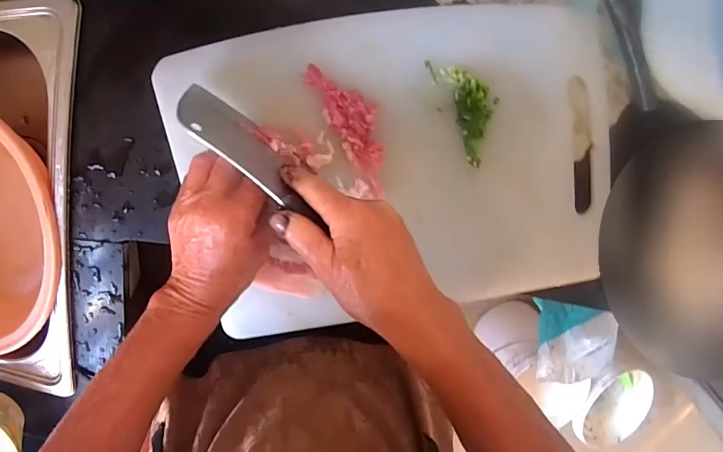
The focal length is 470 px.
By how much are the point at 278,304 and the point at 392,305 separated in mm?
188

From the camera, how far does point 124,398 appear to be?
0.963 ft

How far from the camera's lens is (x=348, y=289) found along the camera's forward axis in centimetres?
31.8

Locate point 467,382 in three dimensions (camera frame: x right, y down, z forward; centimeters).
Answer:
(7.6, 10.1, 29.9)

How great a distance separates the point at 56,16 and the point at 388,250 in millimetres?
375

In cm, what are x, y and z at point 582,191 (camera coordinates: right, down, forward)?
(24.3, -4.6, 46.9)

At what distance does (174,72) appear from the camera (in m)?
0.383

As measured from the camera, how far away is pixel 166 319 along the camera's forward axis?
33.6cm

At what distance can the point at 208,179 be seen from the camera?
1.145 ft

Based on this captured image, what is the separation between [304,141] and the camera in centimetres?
41.2

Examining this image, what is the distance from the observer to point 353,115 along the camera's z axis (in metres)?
0.406

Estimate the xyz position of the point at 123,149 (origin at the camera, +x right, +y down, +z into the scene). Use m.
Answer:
(-0.223, -0.081, 0.404)

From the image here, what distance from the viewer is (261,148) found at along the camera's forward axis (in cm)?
37.9

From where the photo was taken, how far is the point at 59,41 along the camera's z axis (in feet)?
1.170
